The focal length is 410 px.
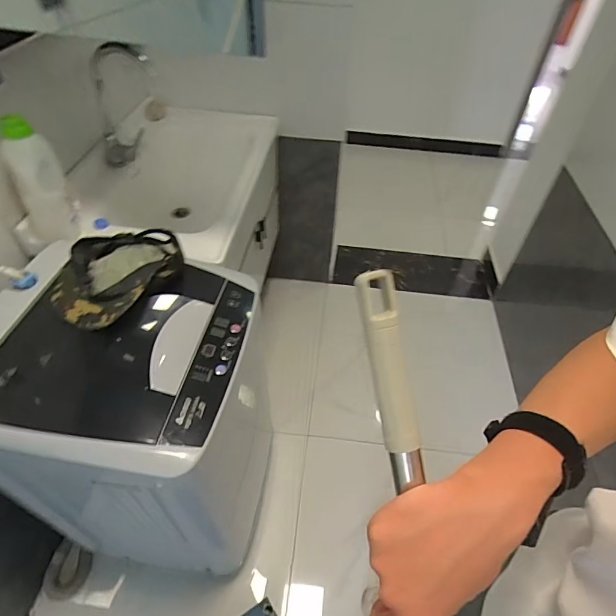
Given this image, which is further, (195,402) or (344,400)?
(344,400)

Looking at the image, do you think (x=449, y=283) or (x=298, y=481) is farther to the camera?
(x=449, y=283)

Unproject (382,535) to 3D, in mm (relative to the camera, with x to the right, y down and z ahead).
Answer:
(53, 162, 289)

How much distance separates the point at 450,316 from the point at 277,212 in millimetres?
957

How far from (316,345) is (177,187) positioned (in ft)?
3.602

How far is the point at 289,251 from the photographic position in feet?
6.103

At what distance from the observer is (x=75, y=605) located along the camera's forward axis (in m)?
1.075

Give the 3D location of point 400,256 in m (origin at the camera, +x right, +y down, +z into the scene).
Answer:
(0.458, -0.253, 2.031)

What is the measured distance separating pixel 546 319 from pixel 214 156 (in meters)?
1.635

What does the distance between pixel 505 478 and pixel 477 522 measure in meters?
0.036

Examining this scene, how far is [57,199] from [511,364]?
1.828m

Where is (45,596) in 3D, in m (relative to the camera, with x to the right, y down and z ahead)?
(-0.680, 0.747, 1.072)

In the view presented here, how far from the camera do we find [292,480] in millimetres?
1345

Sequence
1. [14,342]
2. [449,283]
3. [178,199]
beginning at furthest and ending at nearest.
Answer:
[449,283]
[178,199]
[14,342]

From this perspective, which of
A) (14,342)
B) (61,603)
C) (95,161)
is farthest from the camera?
(95,161)

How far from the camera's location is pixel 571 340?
6.090 feet

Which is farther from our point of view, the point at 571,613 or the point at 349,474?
the point at 349,474

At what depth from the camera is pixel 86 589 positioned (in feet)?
3.605

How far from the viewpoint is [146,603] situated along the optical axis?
1.104m

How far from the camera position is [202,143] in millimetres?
1535

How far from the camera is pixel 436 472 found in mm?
1359

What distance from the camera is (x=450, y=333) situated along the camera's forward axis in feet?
6.368

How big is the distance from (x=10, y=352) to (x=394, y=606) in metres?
0.905
